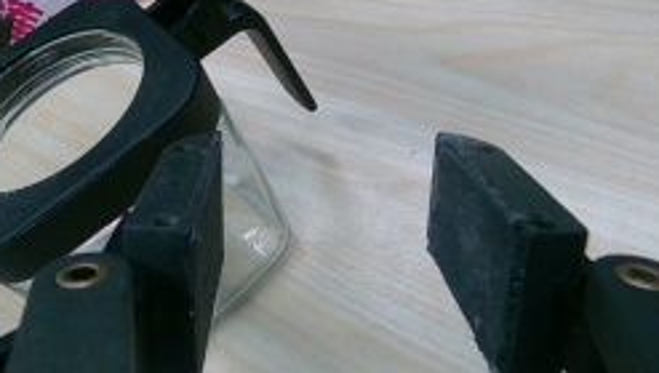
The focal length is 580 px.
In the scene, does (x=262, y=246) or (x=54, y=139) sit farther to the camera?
(x=54, y=139)

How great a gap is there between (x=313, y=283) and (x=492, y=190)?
11.5cm

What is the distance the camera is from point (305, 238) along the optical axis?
0.20 m

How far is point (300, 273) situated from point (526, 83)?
0.11 m

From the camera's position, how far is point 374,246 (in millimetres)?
192

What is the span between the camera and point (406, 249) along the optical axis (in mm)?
189

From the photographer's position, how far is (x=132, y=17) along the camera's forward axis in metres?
0.15

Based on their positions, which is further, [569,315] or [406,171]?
[406,171]

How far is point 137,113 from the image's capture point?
0.13m

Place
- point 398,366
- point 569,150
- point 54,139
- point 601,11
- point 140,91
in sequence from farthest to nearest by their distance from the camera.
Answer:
point 54,139
point 601,11
point 569,150
point 398,366
point 140,91

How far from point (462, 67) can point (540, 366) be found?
16.2cm

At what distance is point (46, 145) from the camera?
261mm

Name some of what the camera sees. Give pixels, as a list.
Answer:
- square glass jar (254, 214)

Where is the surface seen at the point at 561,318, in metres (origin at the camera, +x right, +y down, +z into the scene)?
(0.029, 0.017, 0.078)

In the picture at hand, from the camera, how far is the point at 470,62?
22.6 cm

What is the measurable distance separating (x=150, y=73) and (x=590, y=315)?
0.357 ft

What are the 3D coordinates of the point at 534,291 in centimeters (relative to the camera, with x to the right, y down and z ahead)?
(2.6, 1.3, 7.6)

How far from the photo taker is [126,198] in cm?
12.7
